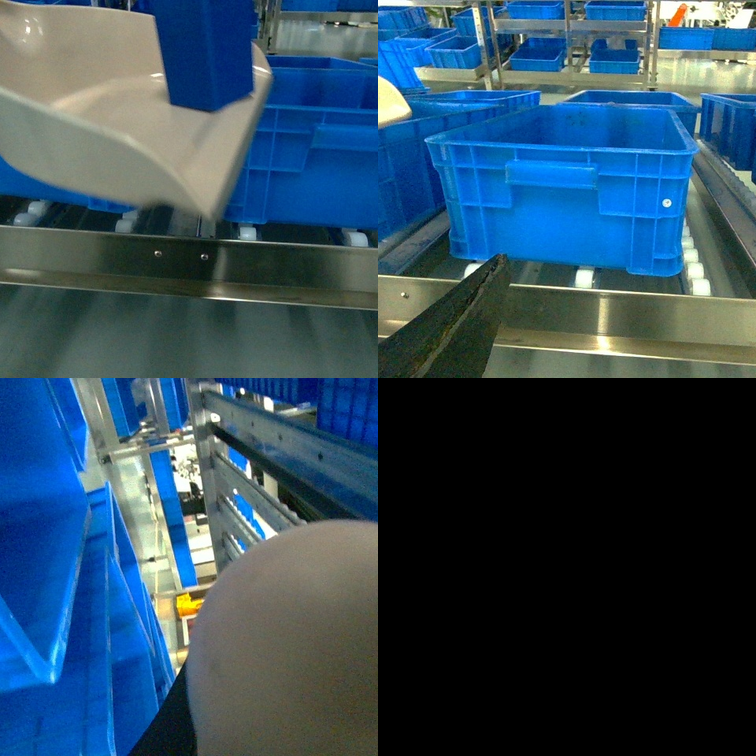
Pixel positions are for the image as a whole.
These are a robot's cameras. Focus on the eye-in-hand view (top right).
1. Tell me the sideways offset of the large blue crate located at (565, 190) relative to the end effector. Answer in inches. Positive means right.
-2.5
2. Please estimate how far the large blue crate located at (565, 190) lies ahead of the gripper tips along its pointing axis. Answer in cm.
24.4
